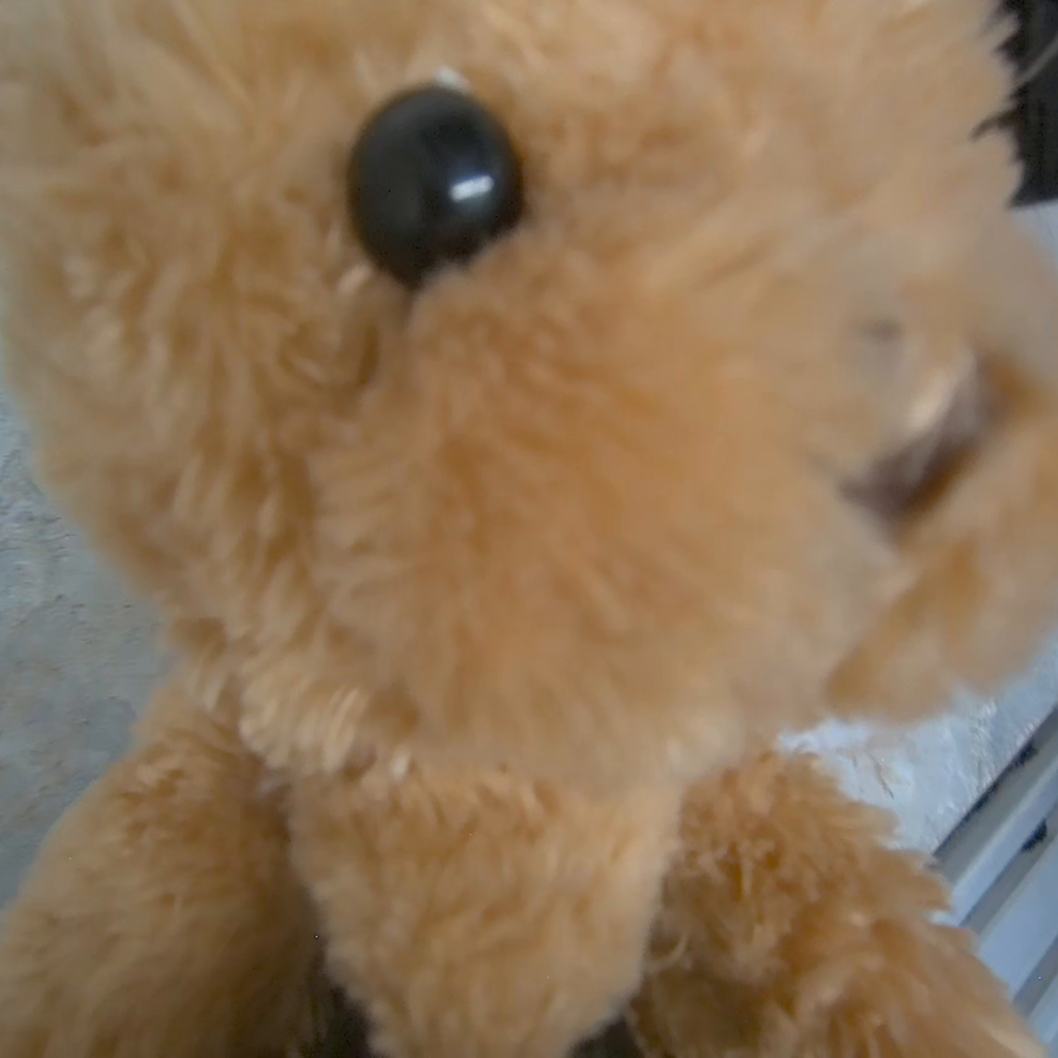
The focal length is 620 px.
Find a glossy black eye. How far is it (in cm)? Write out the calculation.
Position in the image: (466, 207)
Endpoints: (352, 219), (508, 138)
Apparent size = √((508 - 352)² + (219 - 138)²) = 176 px
Actual size ≈ 1.4 cm
Distance = focal length × actual size / apparent size = 620 × 1.4 / 176 = 4.9 cm
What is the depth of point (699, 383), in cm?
4.8
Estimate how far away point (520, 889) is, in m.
0.06
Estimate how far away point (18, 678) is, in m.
0.18
